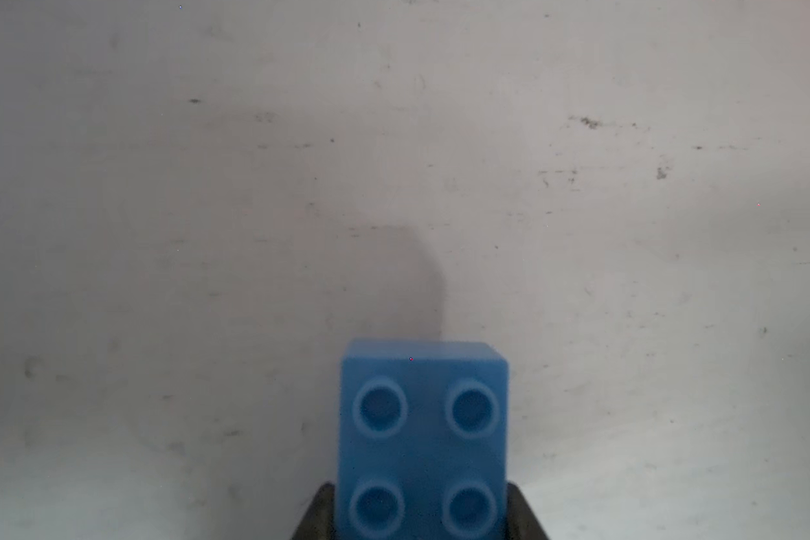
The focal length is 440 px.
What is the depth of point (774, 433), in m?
0.148
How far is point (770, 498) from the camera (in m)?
0.148
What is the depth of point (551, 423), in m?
0.124
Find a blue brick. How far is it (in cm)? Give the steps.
Location: (425, 393)
Endpoints: (336, 496), (505, 501)
Size in the image = √((505 - 336)² + (501 - 496)²) = 169 px
Actual size ≈ 3.0 cm
Distance = focal length × actual size / size in the image = 440 × 3.0 / 169 = 7.8 cm
